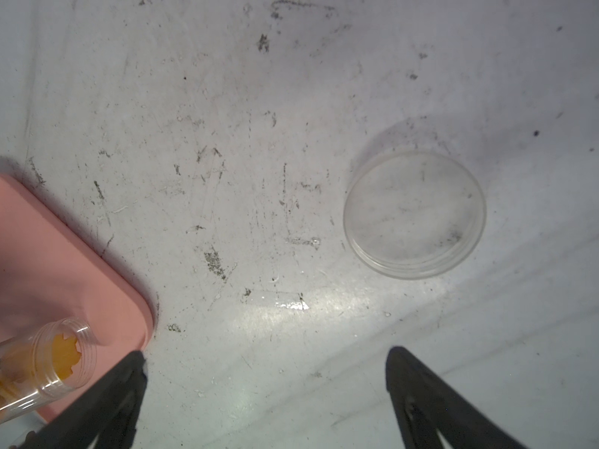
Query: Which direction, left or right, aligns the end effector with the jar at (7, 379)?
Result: Left, as far as I can tell.
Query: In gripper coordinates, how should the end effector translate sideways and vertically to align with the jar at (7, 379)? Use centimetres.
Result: It's 22.9cm to the left and 13.1cm down.
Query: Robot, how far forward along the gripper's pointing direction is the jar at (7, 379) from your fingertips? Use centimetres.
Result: 7.5cm along the approach axis.
